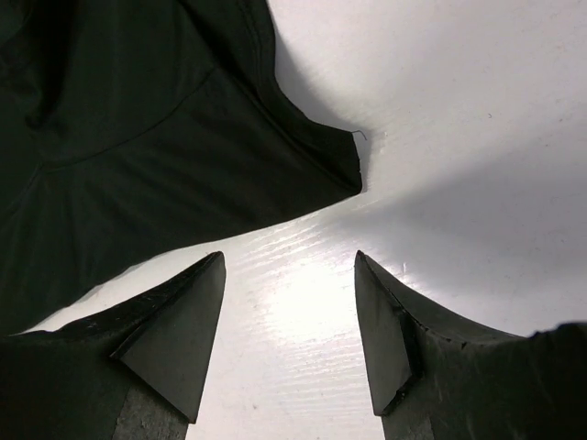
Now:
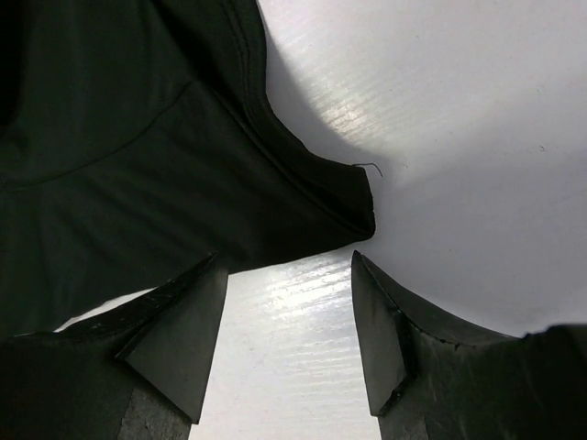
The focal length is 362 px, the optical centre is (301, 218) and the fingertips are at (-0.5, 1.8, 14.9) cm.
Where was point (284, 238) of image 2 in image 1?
[286, 198]
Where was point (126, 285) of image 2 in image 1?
[147, 251]
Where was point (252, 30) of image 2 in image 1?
[264, 29]
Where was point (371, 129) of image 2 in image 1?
[358, 104]
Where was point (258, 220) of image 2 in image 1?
[265, 184]
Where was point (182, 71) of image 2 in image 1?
[207, 61]
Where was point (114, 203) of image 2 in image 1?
[140, 177]
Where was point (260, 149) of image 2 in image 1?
[269, 122]
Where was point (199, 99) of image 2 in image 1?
[220, 83]
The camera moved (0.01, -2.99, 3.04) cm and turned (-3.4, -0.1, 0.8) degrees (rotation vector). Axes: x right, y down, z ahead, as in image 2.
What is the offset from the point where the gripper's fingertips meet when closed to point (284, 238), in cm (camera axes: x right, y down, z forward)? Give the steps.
Same point in image 1: (286, 198)
Lens distortion: small
With the camera's turn undone = (286, 198) rotated by (3.4, 0.1, -0.8) degrees = (286, 177)
Parallax in y = 177 - 238 = -61 px
Pixels from centre = 177 - 218 = -41 px
Depth = (focal length × move down - pixels from centre × move ahead) / parallax = (362 × (-2.99) - (-41) × 3.04) / (-61) = (-1082.38 - (-124.64)) / (-61) = -957.74 / (-61) = 15.7 cm
Right of the camera = (x - centre x) × depth / focal length = (284 - 301) × 15.7 / 362 = -0.7 cm
Down from the camera = (y - centre y) × depth / focal length = (238 - 218) × 15.7 / 362 = 0.9 cm
Offset = (right, down, depth) - fingertips = (-0.7, 0.9, 15.7) - (-0.5, 1.8, 14.9) = (-0.2, -0.9, 0.8) cm
Between the fingers? maybe
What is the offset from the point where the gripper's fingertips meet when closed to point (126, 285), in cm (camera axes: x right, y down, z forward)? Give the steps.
Same point in image 1: (147, 251)
Lens distortion: small
With the camera's turn undone = (147, 251) rotated by (3.4, 0.1, -0.8) degrees = (149, 232)
Parallax in y = 232 - 285 = -53 px
Pixels from centre = 232 - 218 = 14 px
Depth = (focal length × move down - pixels from centre × move ahead) / parallax = (362 × (-2.99) - 14 × 3.04) / (-53) = (-1082.38 - 42.56) / (-53) = -1124.94 / (-53) = 21.2 cm
Right of the camera = (x - centre x) × depth / focal length = (126 - 301) × 21.2 / 362 = -10.2 cm
Down from the camera = (y - centre y) × depth / focal length = (285 - 218) × 21.2 / 362 = 3.9 cm
Offset = (right, down, depth) - fingertips = (-10.2, 3.9, 21.2) - (-0.5, 1.8, 14.9) = (-9.7, 2.1, 6.3) cm
Between the fingers? no
